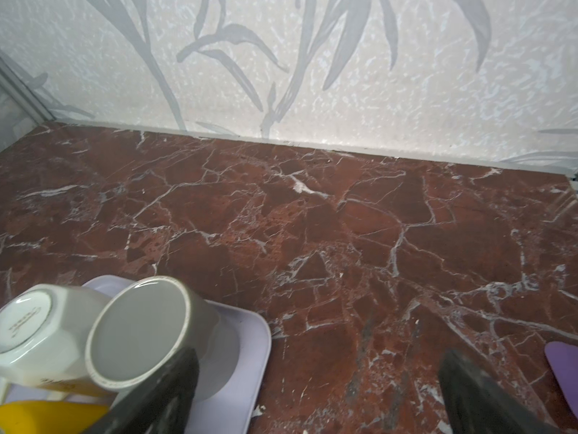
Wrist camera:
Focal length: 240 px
Question: The grey mug at (138, 330): still ahead of the fingertips after they advance 15 cm in the direction they face? Yes or no?
Answer: No

Question: Tell me the sideways distance I'd have to cover to line up with the grey mug at (138, 330). [centimeters]
Answer: Left by 13.1 cm

Question: Determine whether the white mug at (33, 330) is positioned to the right of the gripper in the frame. Yes or no?
Answer: No

